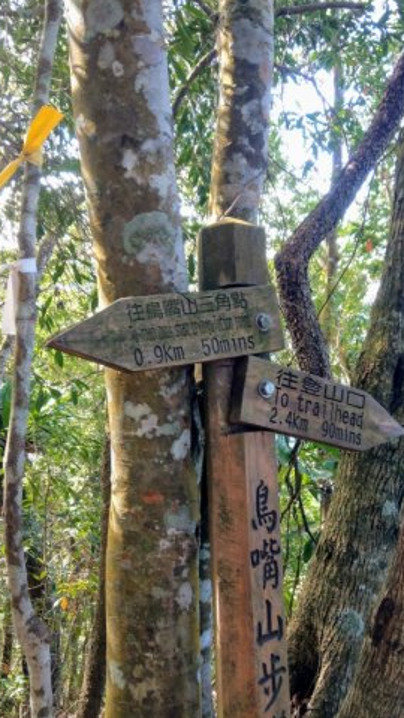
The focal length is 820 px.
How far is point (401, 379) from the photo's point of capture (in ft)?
7.89

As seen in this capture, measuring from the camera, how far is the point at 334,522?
2.41m

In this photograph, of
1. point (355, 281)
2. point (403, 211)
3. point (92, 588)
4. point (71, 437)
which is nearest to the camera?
point (403, 211)

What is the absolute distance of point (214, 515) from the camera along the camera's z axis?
5.89 feet

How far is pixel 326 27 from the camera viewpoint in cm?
422

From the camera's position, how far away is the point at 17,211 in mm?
5097

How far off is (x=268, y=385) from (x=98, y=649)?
5.22 feet

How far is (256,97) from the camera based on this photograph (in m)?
2.29

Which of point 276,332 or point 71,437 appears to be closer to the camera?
point 276,332

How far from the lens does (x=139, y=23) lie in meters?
1.89

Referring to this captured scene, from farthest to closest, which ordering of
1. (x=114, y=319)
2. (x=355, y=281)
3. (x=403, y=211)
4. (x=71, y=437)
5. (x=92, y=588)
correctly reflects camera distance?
1. (x=355, y=281)
2. (x=71, y=437)
3. (x=92, y=588)
4. (x=403, y=211)
5. (x=114, y=319)

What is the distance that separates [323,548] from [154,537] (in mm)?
816

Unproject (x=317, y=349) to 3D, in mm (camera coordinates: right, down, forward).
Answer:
(386, -32, 2733)

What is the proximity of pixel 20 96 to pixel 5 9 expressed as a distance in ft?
2.69

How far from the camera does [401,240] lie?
2433 mm

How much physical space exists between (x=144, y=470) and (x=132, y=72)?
0.89 metres

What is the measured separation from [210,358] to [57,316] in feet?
12.1

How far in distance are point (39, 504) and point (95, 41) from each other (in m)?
3.04

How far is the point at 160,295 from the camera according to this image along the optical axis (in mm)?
1721

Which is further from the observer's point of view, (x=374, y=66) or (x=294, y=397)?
(x=374, y=66)

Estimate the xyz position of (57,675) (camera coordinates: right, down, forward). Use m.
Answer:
(-0.69, 1.52, 3.88)

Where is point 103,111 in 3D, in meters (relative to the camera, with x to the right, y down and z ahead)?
(-0.22, -0.56, 1.87)

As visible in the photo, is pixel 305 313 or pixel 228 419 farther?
pixel 305 313
